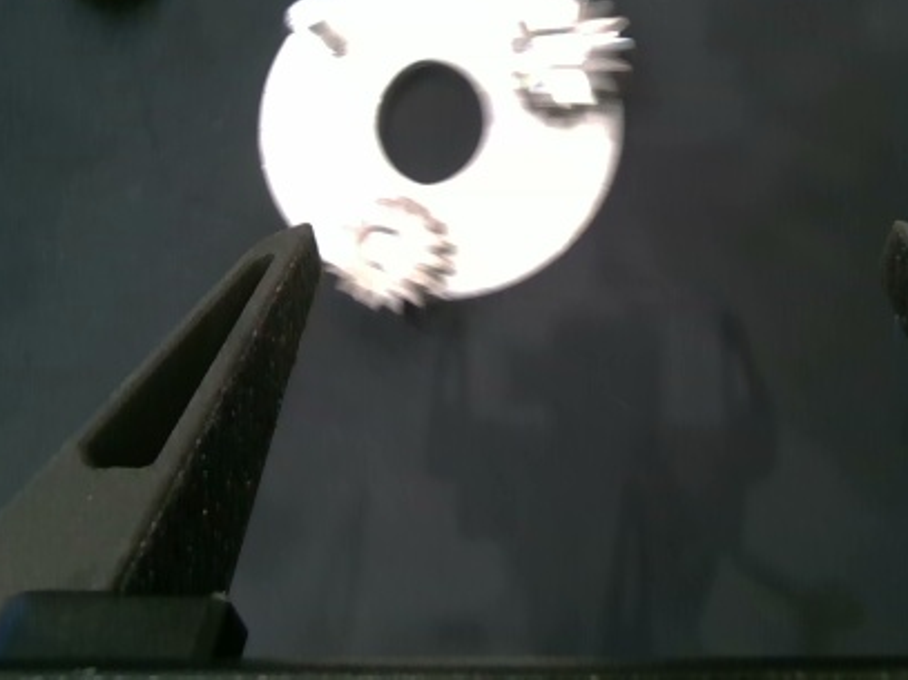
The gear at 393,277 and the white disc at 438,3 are 11.6 centimetres apart.
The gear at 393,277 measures 4.3 centimetres across.
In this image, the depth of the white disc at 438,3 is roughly 29.7 centimetres.
